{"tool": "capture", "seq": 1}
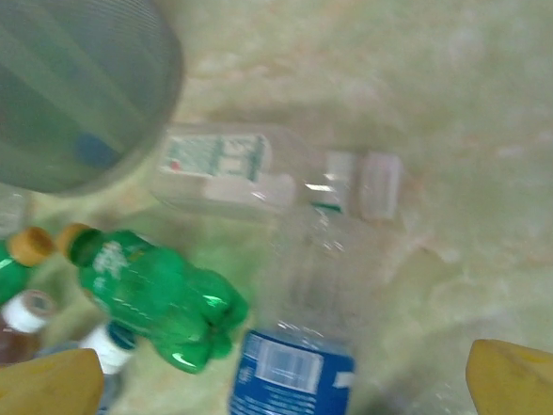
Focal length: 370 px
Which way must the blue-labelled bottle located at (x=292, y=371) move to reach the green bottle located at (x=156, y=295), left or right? left
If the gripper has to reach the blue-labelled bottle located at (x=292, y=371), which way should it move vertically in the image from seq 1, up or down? down
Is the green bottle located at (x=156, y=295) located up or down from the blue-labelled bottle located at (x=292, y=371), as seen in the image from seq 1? up
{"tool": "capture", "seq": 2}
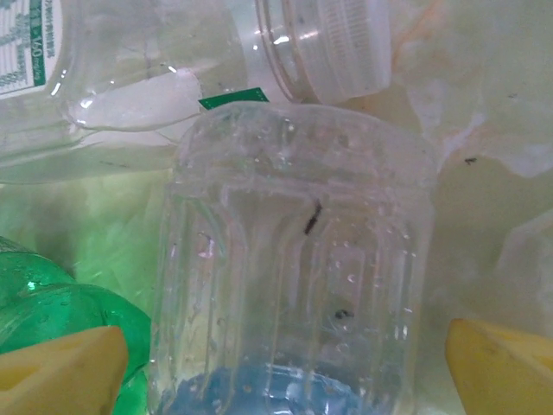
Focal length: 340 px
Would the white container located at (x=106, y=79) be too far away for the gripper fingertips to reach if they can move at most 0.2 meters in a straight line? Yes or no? no
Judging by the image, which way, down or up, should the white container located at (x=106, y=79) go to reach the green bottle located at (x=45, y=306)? down
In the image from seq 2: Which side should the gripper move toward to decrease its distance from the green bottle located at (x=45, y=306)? left
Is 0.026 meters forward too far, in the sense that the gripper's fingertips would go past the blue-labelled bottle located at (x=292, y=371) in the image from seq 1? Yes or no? no
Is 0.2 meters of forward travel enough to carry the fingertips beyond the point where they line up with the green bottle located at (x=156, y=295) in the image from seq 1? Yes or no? yes
